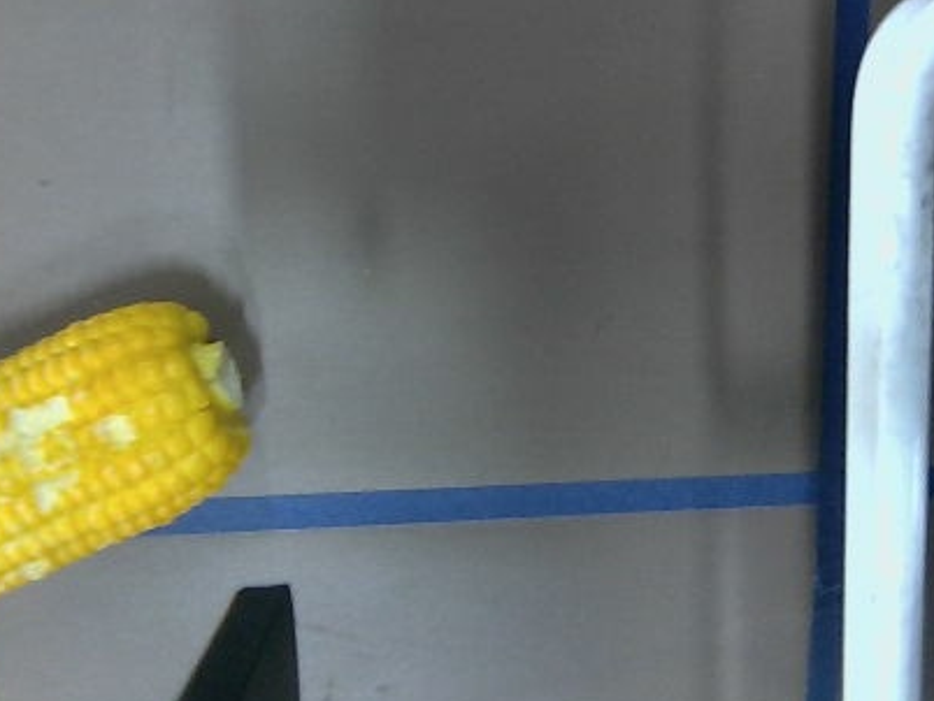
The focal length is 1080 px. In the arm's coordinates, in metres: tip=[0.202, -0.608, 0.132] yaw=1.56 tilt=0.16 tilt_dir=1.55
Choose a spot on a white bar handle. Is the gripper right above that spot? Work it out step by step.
White bar handle: pixel (925, 33)
Spot straight below the gripper: (498, 371)
Offset right in the image ≈ 0.039 m
Offset up in the image ≈ 0.082 m
Image right, in the arm's axes = (cos(yaw), sin(yaw)) = (cos(1.56), sin(1.56)) = (0.011, 1.000)
Image up, in the arm's axes = (-sin(yaw), cos(yaw)) = (-1.000, 0.011)
Move = offset right · image right + offset up · image up = 0.039 · (0.011, 1.000) + 0.082 · (-1.000, 0.011) = (-0.082, 0.040) m
Goal = tip + move = (0.202, -0.608) + (-0.082, 0.040) = (0.120, -0.568) m
Distance to move = √((-0.082)² + 0.040²) = 0.091 m
Lined up (within 0.02 m)? 0.091 ≥ 0.02, so no
